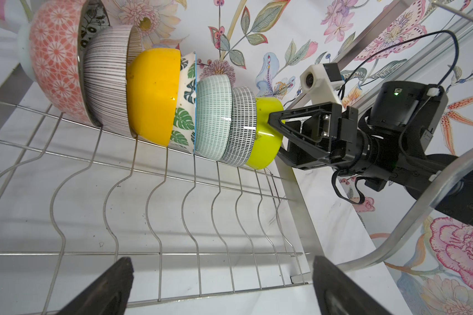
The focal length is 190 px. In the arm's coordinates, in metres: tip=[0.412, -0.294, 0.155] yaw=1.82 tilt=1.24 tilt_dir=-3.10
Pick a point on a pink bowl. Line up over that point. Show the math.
Pink bowl: pixel (67, 22)
Where the gripper would land: (150, 301)
Error right in the picture ≈ -0.138 m
Error up in the picture ≈ 0.153 m
Picture right, in the arm's axes = (cos(yaw), sin(yaw)) = (cos(1.82), sin(1.82)) = (-0.247, 0.969)
Picture up, in the arm's axes = (-sin(yaw), cos(yaw)) = (-0.969, -0.247)
Move = error right × picture right + error up × picture up = -0.138 × (-0.247, 0.969) + 0.153 × (-0.969, -0.247) = (-0.114, -0.172) m
Target = tip + move = (0.412, -0.294) + (-0.114, -0.172) = (0.298, -0.466) m
Length of the move = √((-0.114)² + (-0.172)²) = 0.206 m
Already lined up (within 0.02 m)? 0.206 ≥ 0.02, so no
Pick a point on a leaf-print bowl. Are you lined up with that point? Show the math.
Leaf-print bowl: pixel (182, 135)
Where the gripper would land: (150, 301)
Error right in the picture ≈ -0.020 m, ignoring height (the point only appears right of the landing spot because of the viewpoint)
Error up in the picture ≈ 0.139 m
Picture right, in the arm's axes = (cos(yaw), sin(yaw)) = (cos(1.82), sin(1.82)) = (-0.247, 0.969)
Picture up, in the arm's axes = (-sin(yaw), cos(yaw)) = (-0.969, -0.247)
Move = error right × picture right + error up × picture up = -0.020 × (-0.247, 0.969) + 0.139 × (-0.969, -0.247) = (-0.130, -0.054) m
Target = tip + move = (0.412, -0.294) + (-0.130, -0.054) = (0.282, -0.348) m
Length of the move = √((-0.130)² + (-0.054)²) = 0.141 m
Lined up (within 0.02 m)? 0.141 ≥ 0.02, so no
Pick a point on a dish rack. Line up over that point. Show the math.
Dish rack: pixel (87, 196)
Where the gripper would land: (150, 301)
Error right in the picture ≈ -0.090 m
Error up in the picture ≈ 0.084 m
Picture right, in the arm's axes = (cos(yaw), sin(yaw)) = (cos(1.82), sin(1.82)) = (-0.247, 0.969)
Picture up, in the arm's axes = (-sin(yaw), cos(yaw)) = (-0.969, -0.247)
Move = error right × picture right + error up × picture up = -0.090 × (-0.247, 0.969) + 0.084 × (-0.969, -0.247) = (-0.059, -0.108) m
Target = tip + move = (0.412, -0.294) + (-0.059, -0.108) = (0.353, -0.402) m
Length of the move = √((-0.059)² + (-0.108)²) = 0.123 m
Already lined up (within 0.02 m)? 0.123 ≥ 0.02, so no
